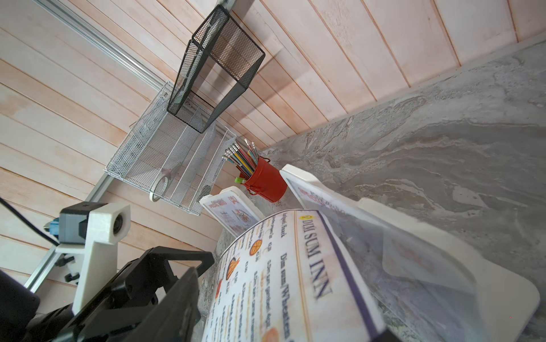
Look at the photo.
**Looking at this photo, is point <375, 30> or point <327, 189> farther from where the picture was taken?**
point <375, 30>

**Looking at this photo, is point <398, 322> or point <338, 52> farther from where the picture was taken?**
point <338, 52>

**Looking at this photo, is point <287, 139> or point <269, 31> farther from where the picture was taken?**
point <287, 139>

